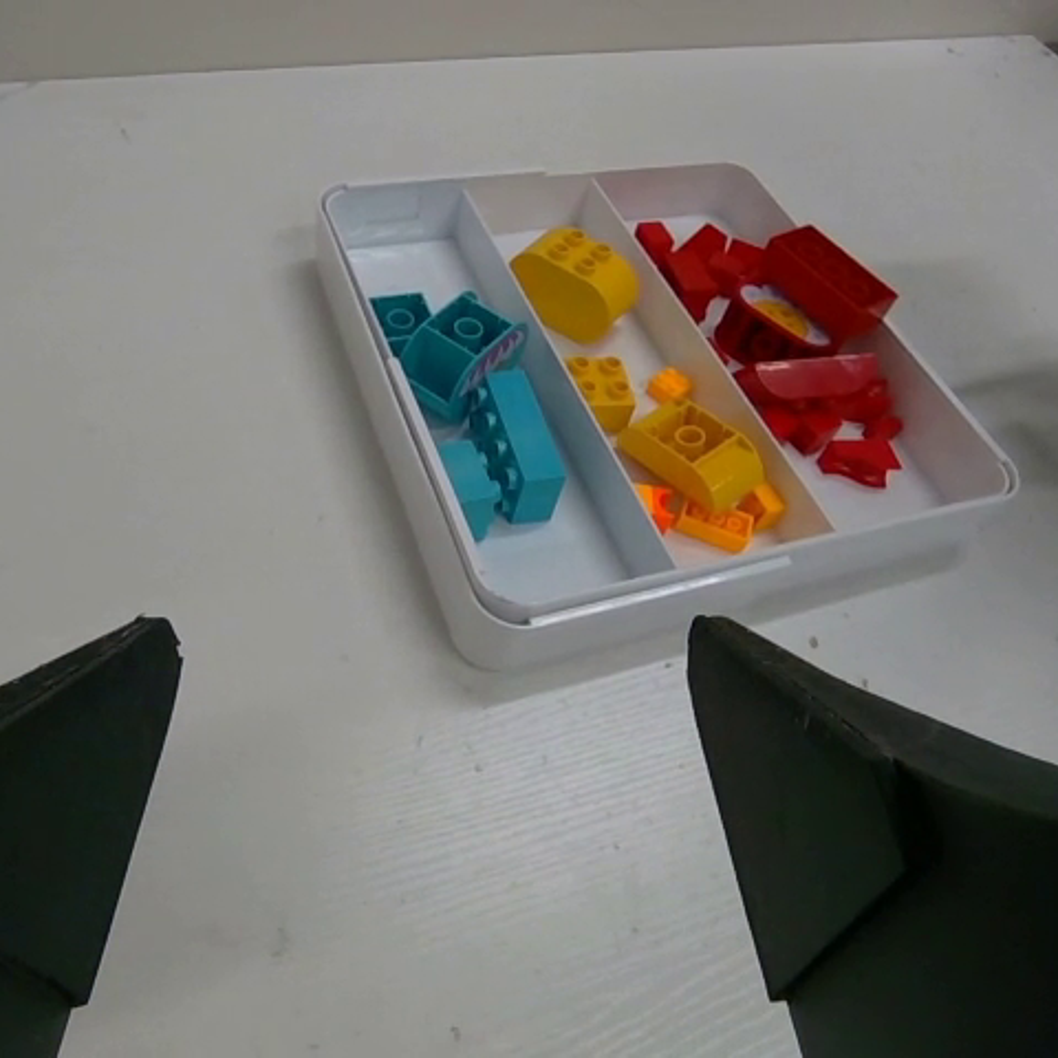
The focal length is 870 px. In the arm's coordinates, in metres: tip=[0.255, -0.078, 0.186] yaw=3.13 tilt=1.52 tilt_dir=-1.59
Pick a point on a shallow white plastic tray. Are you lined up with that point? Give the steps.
Shallow white plastic tray: at (602, 552)
Where the gripper would land if lowered vertically: (378, 894)
Error right in the image ≈ 0.090 m
Error up in the image ≈ 0.143 m
Image right, in the arm's axes = (cos(yaw), sin(yaw)) = (cos(3.13), sin(3.13)) = (-1.000, 0.012)
Image up, in the arm's axes = (-sin(yaw), cos(yaw)) = (-0.012, -1.000)
Move = error right × image right + error up × image up = 0.090 × (-1.000, 0.012) + 0.143 × (-0.012, -1.000) = (-0.092, -0.142) m
Goal = tip + move = (0.255, -0.078) + (-0.092, -0.142) = (0.163, -0.220) m
Distance to move = √((-0.092)² + (-0.142)²) = 0.169 m
Lined up (within 0.02 m)? 0.169 ≥ 0.02, so no
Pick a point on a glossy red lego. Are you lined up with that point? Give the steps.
Glossy red lego: at (829, 285)
Where the gripper would land if lowered vertically: (378, 894)
Error right in the image ≈ 0.208 m
Error up in the image ≈ 0.281 m
Image right, in the arm's axes = (cos(yaw), sin(yaw)) = (cos(3.13), sin(3.13)) = (-1.000, 0.012)
Image up, in the arm's axes = (-sin(yaw), cos(yaw)) = (-0.012, -1.000)
Move = error right × image right + error up × image up = 0.208 × (-1.000, 0.012) + 0.281 × (-0.012, -1.000) = (-0.211, -0.279) m
Goal = tip + move = (0.255, -0.078) + (-0.211, -0.279) = (0.044, -0.357) m
Distance to move = √((-0.211)² + (-0.279)²) = 0.350 m
Lined up (within 0.02 m)? 0.350 ≥ 0.02, so no
